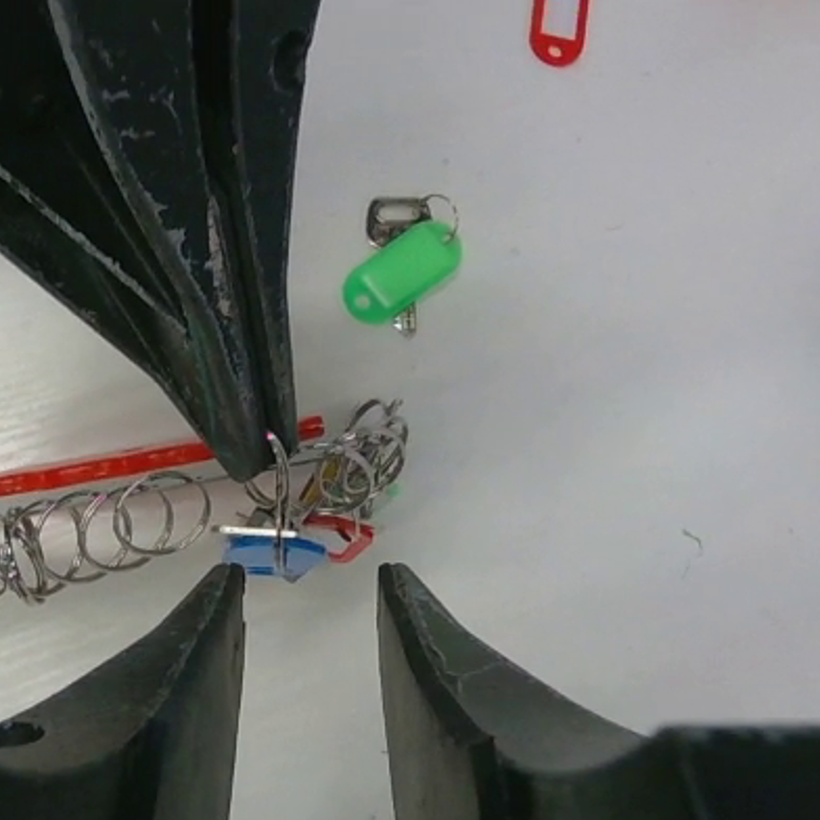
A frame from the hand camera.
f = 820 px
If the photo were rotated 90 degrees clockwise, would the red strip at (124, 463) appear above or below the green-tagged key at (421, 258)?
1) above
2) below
1
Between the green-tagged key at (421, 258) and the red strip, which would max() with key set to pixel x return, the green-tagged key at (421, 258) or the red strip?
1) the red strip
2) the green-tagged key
2
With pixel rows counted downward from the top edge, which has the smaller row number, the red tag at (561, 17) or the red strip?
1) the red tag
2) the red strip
1
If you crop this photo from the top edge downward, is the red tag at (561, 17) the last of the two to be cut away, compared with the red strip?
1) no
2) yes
1
